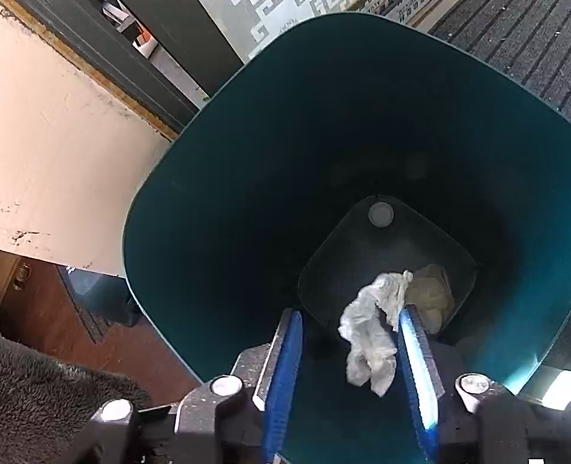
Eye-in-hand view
* **the dark teal trash bin located at 206,200 range from camera (centimeters):** 25.8
